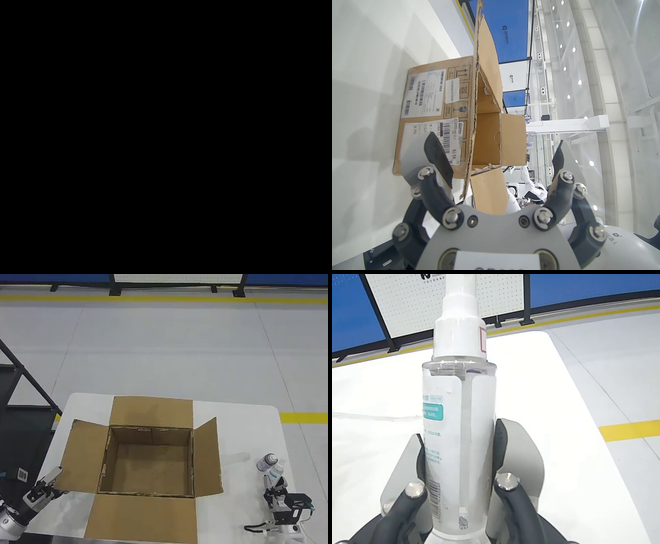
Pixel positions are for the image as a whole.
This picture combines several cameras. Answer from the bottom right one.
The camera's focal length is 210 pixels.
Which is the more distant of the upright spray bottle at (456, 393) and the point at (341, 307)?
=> The point at (341, 307)
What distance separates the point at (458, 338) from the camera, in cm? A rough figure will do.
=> Roughly 10 centimeters
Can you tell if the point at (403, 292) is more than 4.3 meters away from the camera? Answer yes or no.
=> No
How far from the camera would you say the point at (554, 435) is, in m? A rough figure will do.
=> Roughly 0.20 meters
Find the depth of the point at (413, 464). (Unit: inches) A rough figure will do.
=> Roughly 4 inches
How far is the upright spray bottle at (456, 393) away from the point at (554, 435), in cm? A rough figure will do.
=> Roughly 14 centimeters
